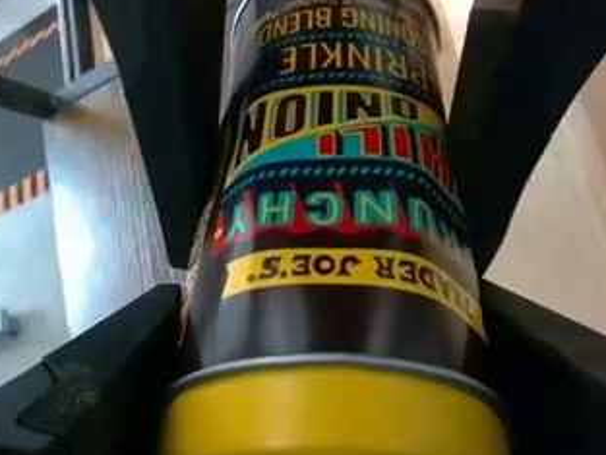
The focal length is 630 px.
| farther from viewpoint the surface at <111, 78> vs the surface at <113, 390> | The surface at <111, 78> |
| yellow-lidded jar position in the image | <335, 250> |
